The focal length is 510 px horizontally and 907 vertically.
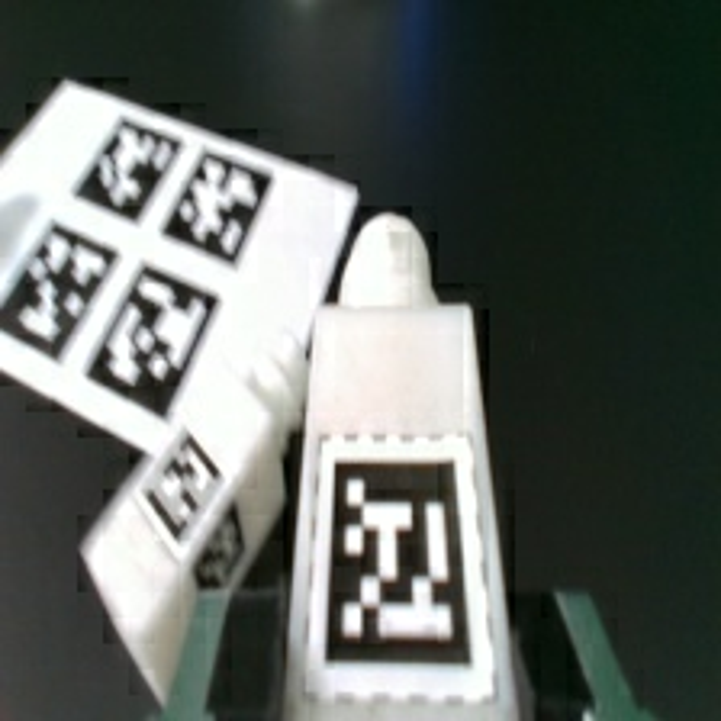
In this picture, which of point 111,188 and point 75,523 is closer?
point 75,523

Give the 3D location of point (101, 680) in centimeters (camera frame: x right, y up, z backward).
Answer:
(-8.3, -5.8, -16.0)

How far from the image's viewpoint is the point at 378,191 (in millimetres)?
250

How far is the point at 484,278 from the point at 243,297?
108mm

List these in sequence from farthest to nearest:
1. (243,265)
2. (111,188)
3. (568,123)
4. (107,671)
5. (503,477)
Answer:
(568,123), (111,188), (243,265), (503,477), (107,671)

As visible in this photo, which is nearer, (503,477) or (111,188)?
(503,477)

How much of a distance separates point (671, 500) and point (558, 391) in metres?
0.04

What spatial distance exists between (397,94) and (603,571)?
0.588ft

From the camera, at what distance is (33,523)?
0.591ft

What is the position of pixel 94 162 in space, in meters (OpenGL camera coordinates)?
(-0.135, 0.054, -0.254)

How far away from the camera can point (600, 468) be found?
0.629ft

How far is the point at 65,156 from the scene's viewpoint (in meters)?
0.26

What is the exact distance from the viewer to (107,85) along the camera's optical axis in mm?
283

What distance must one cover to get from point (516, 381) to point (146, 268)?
161mm

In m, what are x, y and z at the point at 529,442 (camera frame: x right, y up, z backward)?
(0.063, -0.019, -0.197)

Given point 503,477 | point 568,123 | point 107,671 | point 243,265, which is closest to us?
point 107,671

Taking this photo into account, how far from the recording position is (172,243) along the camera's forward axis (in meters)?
0.23

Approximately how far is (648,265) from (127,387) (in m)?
0.23

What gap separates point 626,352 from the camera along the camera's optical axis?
0.703ft

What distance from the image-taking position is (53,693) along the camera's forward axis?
0.517ft

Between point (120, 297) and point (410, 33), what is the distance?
191 millimetres

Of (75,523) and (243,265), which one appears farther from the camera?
(243,265)

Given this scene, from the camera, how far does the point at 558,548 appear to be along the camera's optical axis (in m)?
0.18
